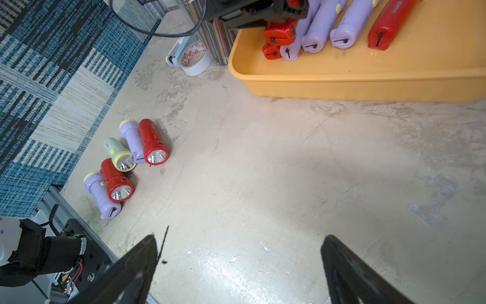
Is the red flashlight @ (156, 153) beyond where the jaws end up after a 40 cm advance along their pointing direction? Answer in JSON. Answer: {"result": false}
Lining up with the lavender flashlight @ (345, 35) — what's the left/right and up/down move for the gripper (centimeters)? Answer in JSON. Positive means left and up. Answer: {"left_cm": -16.7, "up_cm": 12.0}
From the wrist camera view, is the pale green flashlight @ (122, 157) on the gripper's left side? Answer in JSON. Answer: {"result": true}
